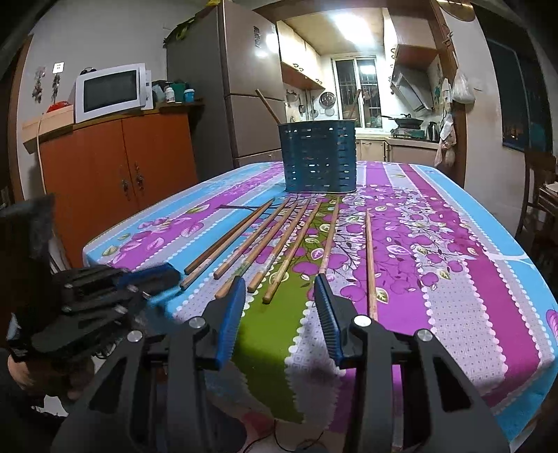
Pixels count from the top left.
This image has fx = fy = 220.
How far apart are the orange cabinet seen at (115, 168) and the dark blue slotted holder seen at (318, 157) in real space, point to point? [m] About 0.833 meters.
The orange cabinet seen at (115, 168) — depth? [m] About 0.677 meters.
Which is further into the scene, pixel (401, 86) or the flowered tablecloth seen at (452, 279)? Pixel (401, 86).
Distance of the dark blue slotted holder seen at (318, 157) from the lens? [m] About 0.370 meters.
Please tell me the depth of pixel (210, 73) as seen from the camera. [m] About 0.892 meters.
